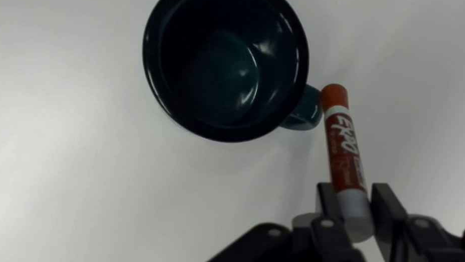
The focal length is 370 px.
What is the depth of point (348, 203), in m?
0.167
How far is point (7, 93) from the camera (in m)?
0.269
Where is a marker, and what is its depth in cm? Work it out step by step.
Position in the image: (345, 166)
Endpoints: (330, 166), (360, 160)
Size in pixels = √((360 - 330)² + (166 - 160)²) = 31 px
Actual size ≈ 1.6 cm
Depth = focal length × actual size / size in pixels = 370 × 1.6 / 31 = 19.1 cm
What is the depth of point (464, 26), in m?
0.405
